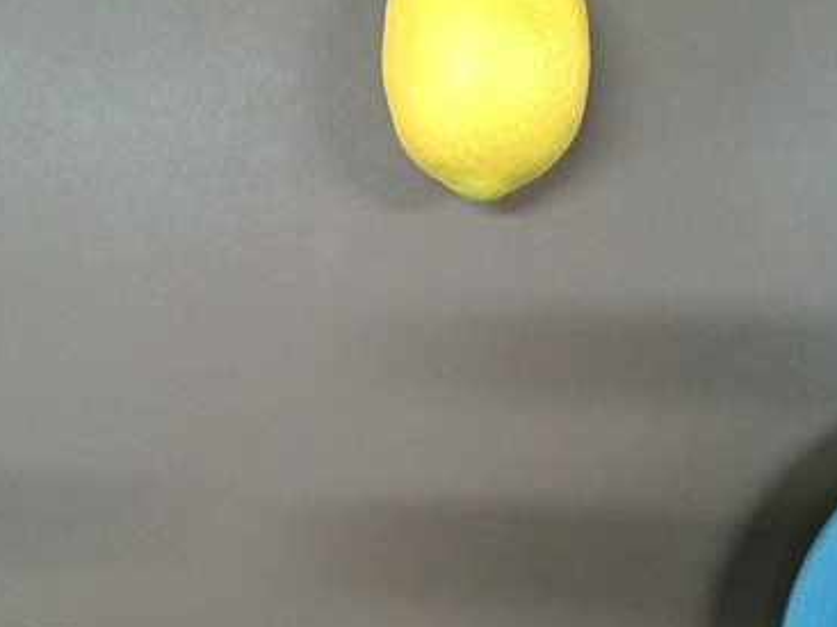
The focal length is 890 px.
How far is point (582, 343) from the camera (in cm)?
31.5
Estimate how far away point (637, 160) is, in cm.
30.6
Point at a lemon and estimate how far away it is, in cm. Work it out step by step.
Pixel: (486, 21)
Edge pixels: (384, 47), (589, 47)
Apparent size = 589 − 384 = 205 px
Physical size ≈ 5.9 cm
Depth = focal length × physical size ÷ apparent size = 890 × 5.9 ÷ 205 = 25.6 cm
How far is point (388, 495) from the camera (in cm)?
32.6
